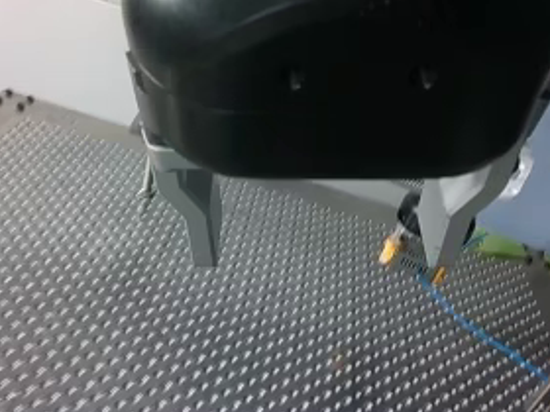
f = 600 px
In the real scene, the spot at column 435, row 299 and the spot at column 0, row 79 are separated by 109.4 cm, point to point.
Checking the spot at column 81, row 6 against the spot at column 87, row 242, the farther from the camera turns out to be the spot at column 81, row 6.
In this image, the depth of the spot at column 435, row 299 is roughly 71.6 cm.
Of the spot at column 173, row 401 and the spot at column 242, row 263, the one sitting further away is the spot at column 242, row 263.
